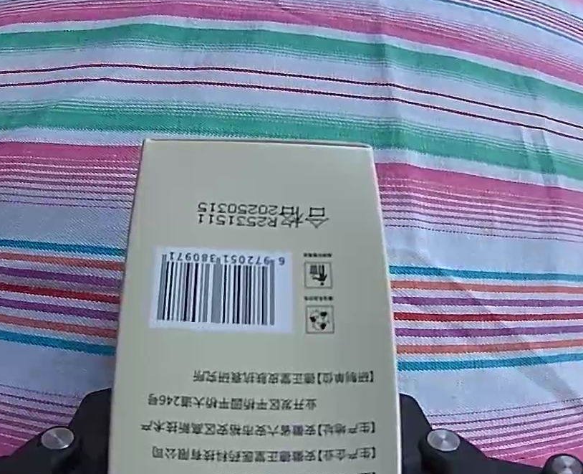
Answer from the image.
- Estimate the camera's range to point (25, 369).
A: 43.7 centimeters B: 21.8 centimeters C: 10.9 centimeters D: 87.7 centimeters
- C
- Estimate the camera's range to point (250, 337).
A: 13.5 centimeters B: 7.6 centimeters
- B
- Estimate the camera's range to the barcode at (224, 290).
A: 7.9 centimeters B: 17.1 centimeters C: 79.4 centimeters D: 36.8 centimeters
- A
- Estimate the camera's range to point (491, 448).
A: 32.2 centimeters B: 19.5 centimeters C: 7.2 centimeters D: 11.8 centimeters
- D
